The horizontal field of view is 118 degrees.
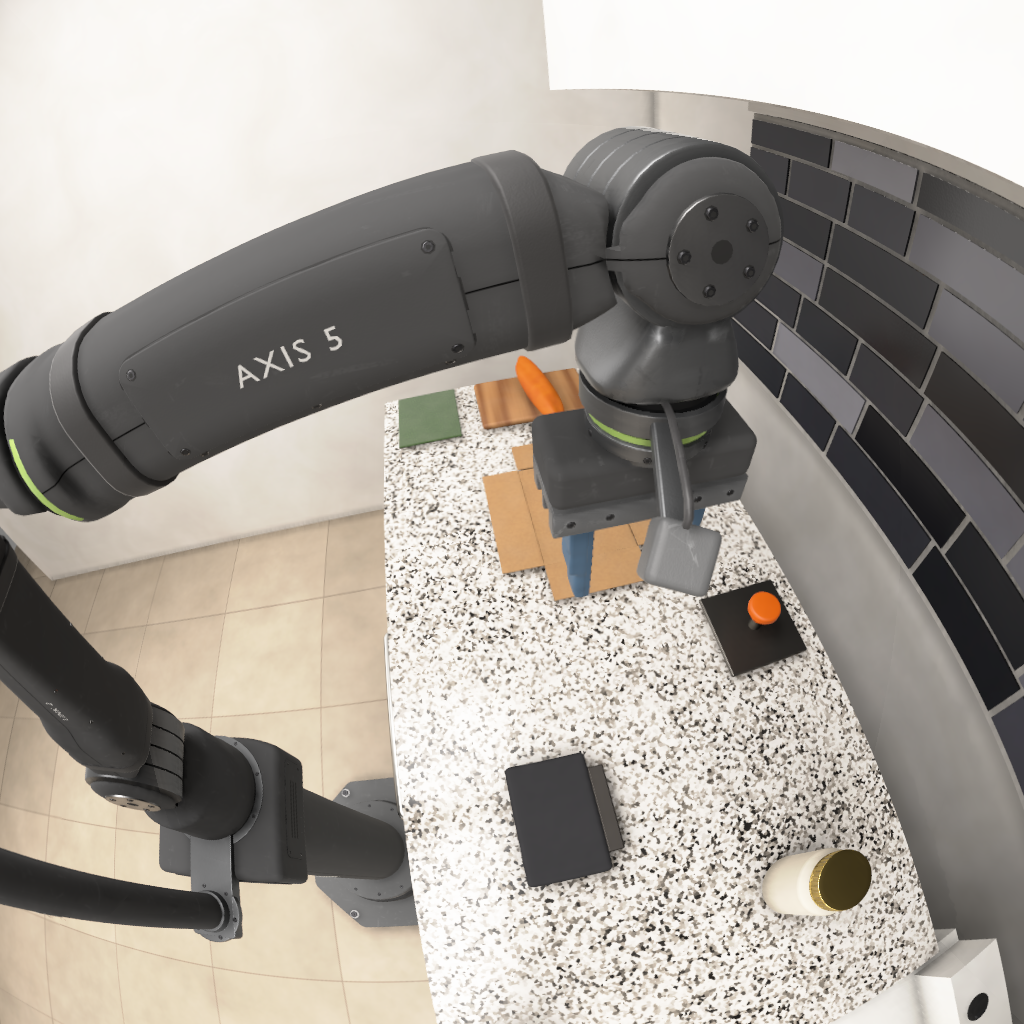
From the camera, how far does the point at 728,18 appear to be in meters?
0.22

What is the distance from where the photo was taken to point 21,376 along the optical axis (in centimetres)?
12.2

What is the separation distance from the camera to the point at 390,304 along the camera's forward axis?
0.14 metres

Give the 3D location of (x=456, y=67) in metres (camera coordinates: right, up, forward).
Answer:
(-0.145, 1.159, 0.921)

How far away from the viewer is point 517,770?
0.49 meters

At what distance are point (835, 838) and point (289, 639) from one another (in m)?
1.74

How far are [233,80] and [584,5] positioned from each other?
3.318 ft

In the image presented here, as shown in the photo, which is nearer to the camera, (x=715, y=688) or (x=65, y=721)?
(x=65, y=721)

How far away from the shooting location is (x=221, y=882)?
1.449 ft

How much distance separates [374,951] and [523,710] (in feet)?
3.67

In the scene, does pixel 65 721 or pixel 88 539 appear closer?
pixel 65 721

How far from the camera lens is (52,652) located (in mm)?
244

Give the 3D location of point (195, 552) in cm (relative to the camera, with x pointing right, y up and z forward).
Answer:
(-147.4, -18.9, 198.2)

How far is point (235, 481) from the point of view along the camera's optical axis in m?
1.78

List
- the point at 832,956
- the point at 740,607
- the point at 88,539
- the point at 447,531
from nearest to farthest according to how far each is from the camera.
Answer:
the point at 832,956 → the point at 740,607 → the point at 447,531 → the point at 88,539

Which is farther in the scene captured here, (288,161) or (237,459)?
(237,459)

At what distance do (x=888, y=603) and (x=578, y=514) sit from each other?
83.4 cm

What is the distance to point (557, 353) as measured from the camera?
166.4cm

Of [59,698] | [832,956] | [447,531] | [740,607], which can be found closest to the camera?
[59,698]

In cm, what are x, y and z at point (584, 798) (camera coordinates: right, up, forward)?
(7.7, -30.4, 46.3)

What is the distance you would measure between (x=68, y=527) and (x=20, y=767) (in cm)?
118.5

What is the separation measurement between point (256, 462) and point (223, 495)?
0.25m

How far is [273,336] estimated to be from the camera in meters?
0.13
